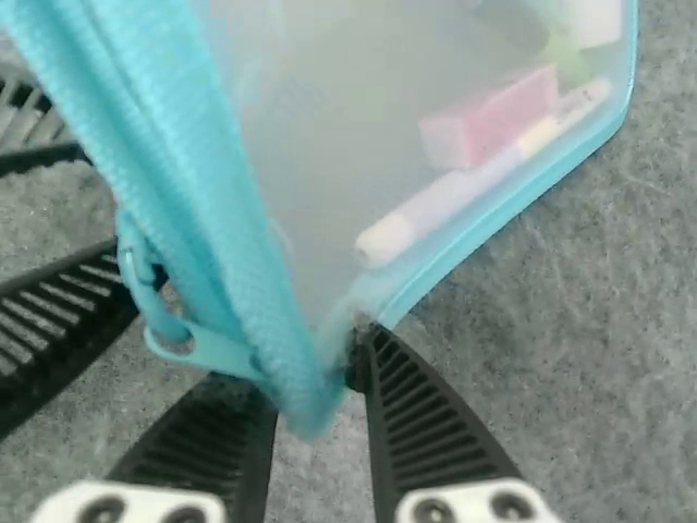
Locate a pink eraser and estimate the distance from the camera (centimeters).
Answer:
(490, 114), 17.2 centimeters

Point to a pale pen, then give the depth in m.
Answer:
[457, 196], 0.172 m

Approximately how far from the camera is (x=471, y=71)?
0.176 m

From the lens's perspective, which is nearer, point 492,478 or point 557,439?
point 492,478

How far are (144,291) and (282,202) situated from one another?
0.082 m

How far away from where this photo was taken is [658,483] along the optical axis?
21.4cm

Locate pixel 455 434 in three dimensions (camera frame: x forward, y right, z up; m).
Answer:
(0.089, 0.017, -0.031)

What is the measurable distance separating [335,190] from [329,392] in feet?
0.236

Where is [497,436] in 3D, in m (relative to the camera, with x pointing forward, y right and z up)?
(0.206, 0.057, -0.073)

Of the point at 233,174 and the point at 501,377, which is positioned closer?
the point at 233,174

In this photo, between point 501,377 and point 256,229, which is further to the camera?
point 501,377

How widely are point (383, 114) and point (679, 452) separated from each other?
0.194 meters

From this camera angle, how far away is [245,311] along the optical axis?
96 mm

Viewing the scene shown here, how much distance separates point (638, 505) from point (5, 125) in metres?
0.261

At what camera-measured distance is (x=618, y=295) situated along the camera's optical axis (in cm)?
21.1

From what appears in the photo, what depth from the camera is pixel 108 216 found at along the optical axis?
18.7 cm

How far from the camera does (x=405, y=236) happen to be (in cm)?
16.8

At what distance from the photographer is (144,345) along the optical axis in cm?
18.9

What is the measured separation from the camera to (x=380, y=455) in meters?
0.088
